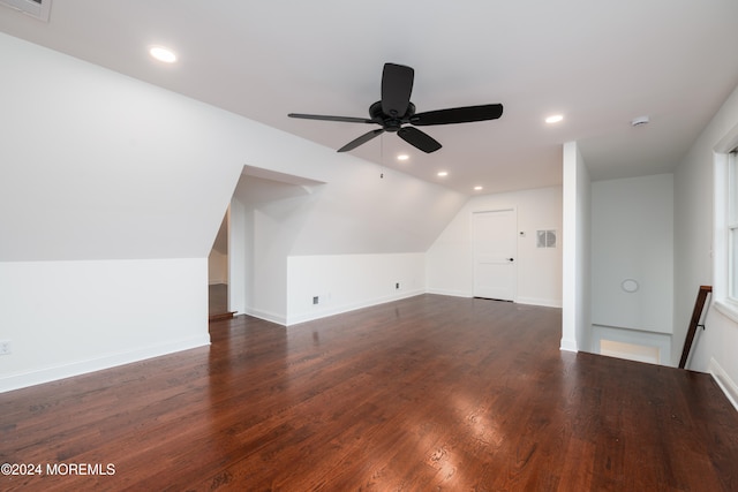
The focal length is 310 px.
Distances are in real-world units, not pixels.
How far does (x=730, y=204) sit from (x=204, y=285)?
5352 mm

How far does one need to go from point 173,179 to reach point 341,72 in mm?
1877

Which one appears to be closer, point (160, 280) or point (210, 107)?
point (210, 107)

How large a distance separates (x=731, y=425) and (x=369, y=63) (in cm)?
342

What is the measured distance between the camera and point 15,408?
7.45ft

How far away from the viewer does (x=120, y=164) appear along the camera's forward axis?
8.48 feet

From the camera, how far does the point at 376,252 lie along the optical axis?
6234 mm

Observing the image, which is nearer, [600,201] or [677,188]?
[677,188]

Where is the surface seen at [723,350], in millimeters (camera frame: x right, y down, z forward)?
(3076, 910, 2725)

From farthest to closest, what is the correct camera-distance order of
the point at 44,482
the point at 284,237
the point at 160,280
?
the point at 284,237
the point at 160,280
the point at 44,482

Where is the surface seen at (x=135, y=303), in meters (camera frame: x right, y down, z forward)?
(-2.39, 0.59, 3.21)

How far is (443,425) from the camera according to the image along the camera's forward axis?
2066 mm

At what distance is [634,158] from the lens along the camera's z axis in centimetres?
432

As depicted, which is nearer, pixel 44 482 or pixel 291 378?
pixel 44 482

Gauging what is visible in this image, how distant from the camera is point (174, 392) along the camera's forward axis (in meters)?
2.54

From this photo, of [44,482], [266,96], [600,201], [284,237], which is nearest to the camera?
[44,482]

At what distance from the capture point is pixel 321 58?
2072 millimetres

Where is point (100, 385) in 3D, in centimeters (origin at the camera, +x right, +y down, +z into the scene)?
(-227, 118, 265)

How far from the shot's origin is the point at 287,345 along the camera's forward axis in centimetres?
374

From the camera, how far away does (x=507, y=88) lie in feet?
7.94

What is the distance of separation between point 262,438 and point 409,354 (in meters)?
1.87

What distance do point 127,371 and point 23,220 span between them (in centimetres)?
152

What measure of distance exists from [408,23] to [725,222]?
338cm
